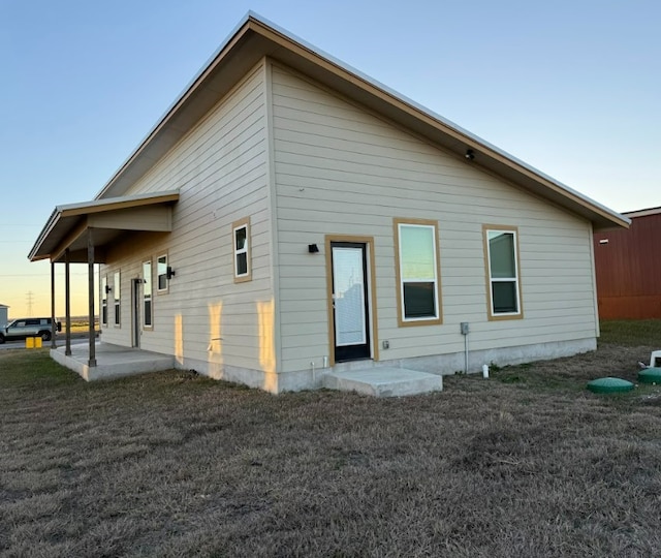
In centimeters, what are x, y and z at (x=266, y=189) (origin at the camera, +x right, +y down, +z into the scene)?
(-89, -125, 670)

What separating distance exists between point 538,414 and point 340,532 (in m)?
3.22

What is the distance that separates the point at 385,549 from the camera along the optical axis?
2412mm

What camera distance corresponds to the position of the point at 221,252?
318 inches

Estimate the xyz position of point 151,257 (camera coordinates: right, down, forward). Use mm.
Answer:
(-4340, -513, 11602)

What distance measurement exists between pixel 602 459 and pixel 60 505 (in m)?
3.81

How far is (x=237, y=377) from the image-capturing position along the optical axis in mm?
7602

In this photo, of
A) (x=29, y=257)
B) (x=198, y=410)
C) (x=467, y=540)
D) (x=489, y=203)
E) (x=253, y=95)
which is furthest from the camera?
(x=29, y=257)

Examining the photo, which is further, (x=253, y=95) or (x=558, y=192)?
(x=558, y=192)

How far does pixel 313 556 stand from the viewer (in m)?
2.38

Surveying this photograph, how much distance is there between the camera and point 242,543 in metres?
2.56

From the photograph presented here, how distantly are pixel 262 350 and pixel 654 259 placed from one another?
54.8 ft

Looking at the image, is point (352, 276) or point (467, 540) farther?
point (352, 276)

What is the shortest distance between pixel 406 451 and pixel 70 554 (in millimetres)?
2486

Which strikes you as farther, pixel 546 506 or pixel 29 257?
pixel 29 257

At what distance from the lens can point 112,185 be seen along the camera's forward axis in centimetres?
1344

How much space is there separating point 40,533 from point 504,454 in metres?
3.21

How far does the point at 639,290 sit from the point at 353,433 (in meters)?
17.7

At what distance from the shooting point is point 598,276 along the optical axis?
64.3 feet

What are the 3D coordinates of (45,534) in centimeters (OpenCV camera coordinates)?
(-163, 147, 275)

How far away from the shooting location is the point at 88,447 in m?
4.55

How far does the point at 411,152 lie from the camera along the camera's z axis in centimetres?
838

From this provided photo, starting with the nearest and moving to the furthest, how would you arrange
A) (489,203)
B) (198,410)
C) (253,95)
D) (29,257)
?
(198,410) < (253,95) < (489,203) < (29,257)
